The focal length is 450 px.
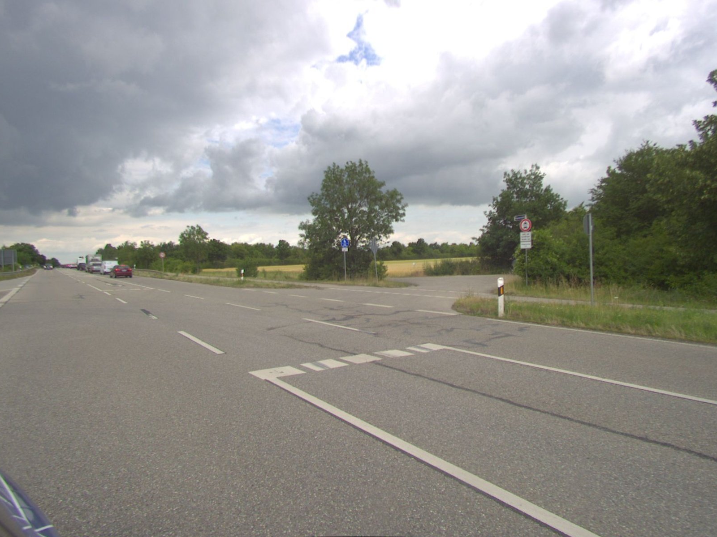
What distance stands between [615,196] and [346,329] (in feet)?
71.5

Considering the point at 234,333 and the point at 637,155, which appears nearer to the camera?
the point at 234,333

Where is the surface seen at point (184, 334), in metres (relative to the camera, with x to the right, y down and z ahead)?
(-3.65, 1.34, 9.45)

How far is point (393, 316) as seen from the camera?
477 inches

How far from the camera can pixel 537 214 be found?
1481 inches

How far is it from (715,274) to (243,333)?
14416 mm

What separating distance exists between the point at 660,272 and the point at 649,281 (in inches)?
26.8

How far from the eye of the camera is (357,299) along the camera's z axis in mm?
18157

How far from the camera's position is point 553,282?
20.7 metres

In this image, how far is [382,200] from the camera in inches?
1239

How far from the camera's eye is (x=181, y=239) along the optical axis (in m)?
59.1

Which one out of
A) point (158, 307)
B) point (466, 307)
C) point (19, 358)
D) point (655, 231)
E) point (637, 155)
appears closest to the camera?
point (19, 358)

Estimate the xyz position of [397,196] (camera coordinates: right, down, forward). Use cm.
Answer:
(302, -540, 3425)

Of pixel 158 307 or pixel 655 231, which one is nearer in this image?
pixel 158 307

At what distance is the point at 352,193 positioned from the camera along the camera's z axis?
30662 millimetres

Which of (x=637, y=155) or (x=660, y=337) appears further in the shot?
(x=637, y=155)

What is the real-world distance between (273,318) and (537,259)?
14055 millimetres

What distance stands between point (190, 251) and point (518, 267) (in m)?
47.3

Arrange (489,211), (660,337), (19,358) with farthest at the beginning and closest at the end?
(489,211) > (660,337) > (19,358)

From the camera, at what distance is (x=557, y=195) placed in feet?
126

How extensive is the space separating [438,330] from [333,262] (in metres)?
24.5

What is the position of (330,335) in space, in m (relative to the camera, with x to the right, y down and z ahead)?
(-0.58, 1.33, 9.16)

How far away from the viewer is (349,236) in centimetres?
3410
